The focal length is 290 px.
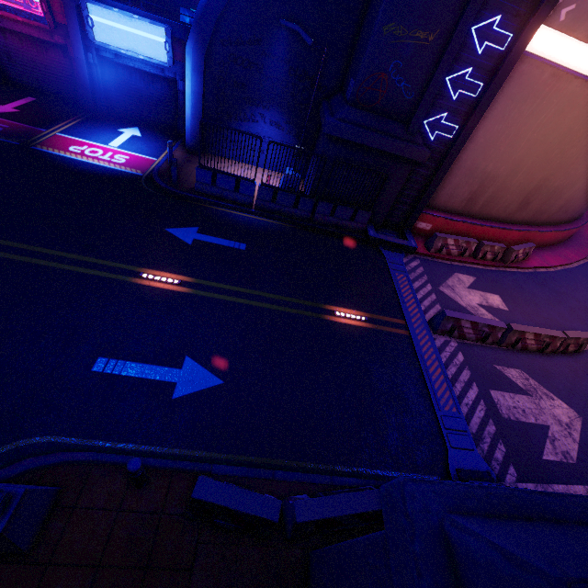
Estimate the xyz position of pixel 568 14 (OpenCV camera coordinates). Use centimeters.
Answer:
(893, -911, 958)

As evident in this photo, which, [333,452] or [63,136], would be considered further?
[63,136]

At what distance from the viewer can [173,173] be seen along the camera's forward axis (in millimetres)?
12227

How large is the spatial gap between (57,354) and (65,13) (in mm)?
15919

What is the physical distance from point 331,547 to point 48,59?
22929 mm

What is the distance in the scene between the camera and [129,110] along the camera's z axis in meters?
16.4

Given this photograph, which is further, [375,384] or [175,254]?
[175,254]

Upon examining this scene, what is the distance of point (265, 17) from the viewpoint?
38.8 feet

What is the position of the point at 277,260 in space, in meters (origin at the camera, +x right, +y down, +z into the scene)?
(-0.61, -1.27, 11.15)

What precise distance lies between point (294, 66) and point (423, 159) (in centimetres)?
697

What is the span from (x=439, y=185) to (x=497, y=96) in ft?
12.2

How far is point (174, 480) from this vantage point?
217 inches

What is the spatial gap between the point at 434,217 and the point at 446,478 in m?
11.7

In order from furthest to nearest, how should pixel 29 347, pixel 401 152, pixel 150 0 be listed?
pixel 150 0 → pixel 401 152 → pixel 29 347

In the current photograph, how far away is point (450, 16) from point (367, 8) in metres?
3.50

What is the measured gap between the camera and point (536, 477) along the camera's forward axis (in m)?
7.70

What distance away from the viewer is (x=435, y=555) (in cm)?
235

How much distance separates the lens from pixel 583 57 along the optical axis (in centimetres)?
1114

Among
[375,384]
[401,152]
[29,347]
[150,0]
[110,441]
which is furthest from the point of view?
[150,0]

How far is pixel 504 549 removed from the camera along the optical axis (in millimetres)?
2227

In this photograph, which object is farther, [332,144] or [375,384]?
[332,144]

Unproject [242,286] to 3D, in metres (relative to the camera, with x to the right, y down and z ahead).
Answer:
(-1.72, -0.26, 9.72)

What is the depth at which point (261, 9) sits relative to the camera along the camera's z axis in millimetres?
11672
